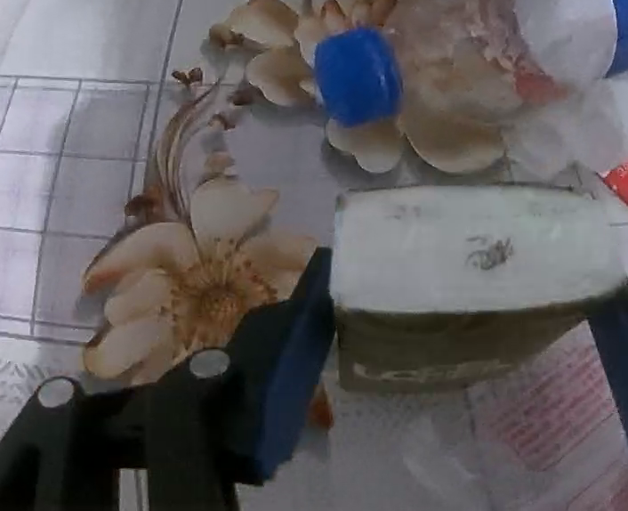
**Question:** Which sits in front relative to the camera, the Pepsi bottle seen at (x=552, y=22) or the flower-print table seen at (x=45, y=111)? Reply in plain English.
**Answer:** Between the Pepsi bottle seen at (x=552, y=22) and the flower-print table seen at (x=45, y=111), the one that comes first in depth is the Pepsi bottle.

